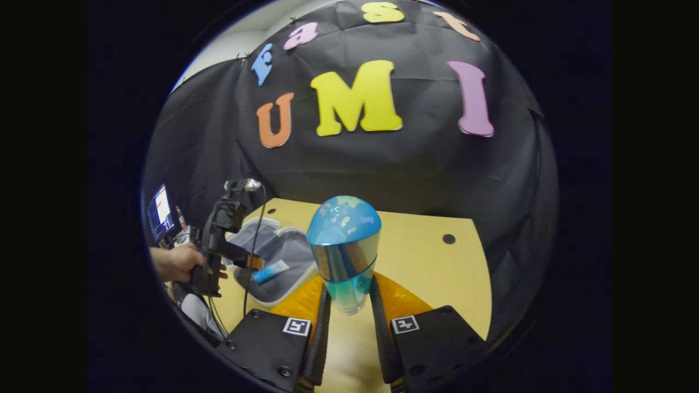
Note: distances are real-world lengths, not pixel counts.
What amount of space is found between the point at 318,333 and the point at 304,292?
44 millimetres

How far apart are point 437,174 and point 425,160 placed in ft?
0.26

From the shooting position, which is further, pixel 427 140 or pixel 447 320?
pixel 427 140

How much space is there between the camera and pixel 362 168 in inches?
28.40

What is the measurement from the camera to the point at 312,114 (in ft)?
2.16

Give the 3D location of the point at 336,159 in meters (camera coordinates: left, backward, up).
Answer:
(0.048, -0.738, 0.260)

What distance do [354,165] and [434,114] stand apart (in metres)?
0.40

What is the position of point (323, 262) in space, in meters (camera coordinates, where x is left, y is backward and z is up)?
(0.012, -0.087, -0.028)

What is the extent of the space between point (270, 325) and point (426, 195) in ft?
2.38

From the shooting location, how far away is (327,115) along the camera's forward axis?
638 millimetres

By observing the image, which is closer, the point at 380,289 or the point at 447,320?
the point at 447,320

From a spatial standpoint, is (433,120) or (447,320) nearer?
(447,320)

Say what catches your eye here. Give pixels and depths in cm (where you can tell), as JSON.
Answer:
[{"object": "screen", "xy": [161, 209]}, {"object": "open suitcase", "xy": [290, 255]}, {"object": "tube", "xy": [270, 272]}, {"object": "blue bottle", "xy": [345, 248], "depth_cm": 7.9}]

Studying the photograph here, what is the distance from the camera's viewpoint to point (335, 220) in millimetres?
82

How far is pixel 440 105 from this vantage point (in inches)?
18.00

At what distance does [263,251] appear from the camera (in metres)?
0.54

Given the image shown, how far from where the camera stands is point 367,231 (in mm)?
82

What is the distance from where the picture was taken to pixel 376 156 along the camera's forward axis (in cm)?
66.3
